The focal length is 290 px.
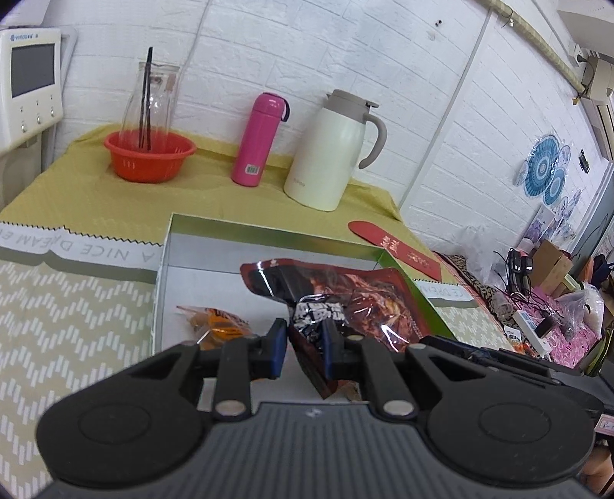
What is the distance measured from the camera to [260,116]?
51.6cm

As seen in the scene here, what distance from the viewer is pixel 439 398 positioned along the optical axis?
0.206ft

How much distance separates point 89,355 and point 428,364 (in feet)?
0.808

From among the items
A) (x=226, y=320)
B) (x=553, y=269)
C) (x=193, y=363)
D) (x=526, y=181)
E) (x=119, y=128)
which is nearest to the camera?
(x=193, y=363)

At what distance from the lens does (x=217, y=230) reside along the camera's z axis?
292 mm

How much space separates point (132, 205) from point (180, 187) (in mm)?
118

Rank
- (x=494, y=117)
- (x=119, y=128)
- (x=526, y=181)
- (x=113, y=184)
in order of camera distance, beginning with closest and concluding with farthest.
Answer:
(x=113, y=184) → (x=119, y=128) → (x=494, y=117) → (x=526, y=181)

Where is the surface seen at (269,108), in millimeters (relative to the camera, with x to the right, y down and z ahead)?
(-94, -293, 511)

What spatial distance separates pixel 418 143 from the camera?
0.738m

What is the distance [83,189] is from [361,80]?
630 millimetres

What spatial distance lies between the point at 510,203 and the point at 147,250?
1276 mm

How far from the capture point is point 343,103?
525 millimetres

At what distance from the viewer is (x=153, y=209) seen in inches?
14.85

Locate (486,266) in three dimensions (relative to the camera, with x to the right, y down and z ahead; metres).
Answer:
(0.603, 0.040, 0.885)

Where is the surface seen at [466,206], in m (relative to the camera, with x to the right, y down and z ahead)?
(0.549, -0.178, 0.939)

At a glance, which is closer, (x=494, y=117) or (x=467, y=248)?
(x=494, y=117)

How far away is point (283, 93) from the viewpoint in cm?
56.3

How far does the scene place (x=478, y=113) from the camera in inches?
28.25

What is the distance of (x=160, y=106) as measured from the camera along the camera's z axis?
15.67 inches

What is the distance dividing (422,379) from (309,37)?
0.667 metres

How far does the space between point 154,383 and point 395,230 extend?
2.273 ft

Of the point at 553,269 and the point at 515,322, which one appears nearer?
the point at 515,322
